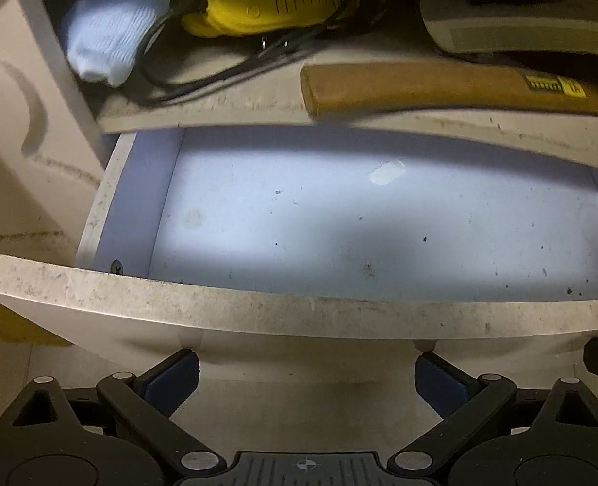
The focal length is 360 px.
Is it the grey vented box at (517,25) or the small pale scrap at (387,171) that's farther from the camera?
The small pale scrap
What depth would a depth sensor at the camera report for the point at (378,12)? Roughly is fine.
Approximately 20 centimeters
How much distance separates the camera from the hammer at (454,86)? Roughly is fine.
Approximately 17 centimeters
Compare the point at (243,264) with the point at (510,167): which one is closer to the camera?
The point at (243,264)
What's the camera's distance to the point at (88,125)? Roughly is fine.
Approximately 18 centimeters
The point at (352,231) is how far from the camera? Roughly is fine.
Approximately 25 centimeters
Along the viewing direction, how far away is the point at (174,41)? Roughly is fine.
Approximately 20 centimeters
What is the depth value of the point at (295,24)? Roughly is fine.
Approximately 18 centimeters
